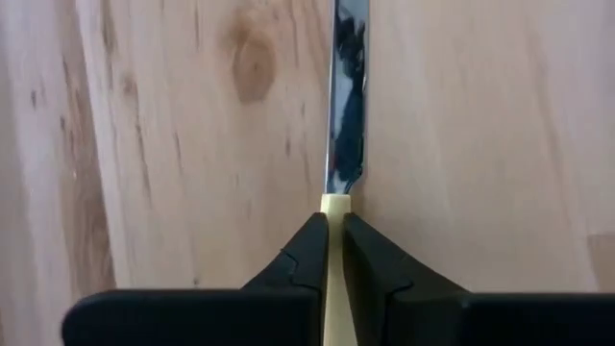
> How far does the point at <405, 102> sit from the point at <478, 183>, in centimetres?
around 4.2 cm
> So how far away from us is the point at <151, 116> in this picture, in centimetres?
around 12.1 cm
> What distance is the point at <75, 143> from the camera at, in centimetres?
around 12.0 cm
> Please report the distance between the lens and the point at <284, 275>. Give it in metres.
around 0.064 m
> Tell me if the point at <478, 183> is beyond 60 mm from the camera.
yes
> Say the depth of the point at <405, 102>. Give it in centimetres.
around 12.2 cm
